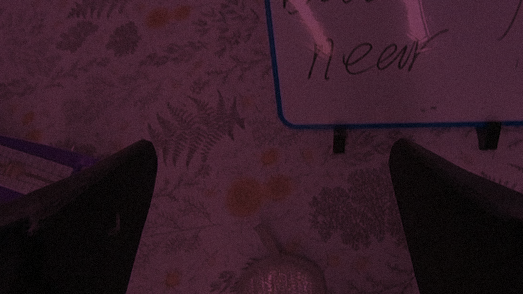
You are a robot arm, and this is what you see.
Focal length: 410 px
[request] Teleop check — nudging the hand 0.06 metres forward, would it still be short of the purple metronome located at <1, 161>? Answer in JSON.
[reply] {"result": true}
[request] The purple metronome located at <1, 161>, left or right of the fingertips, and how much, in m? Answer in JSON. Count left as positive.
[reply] {"left_m": 0.25}
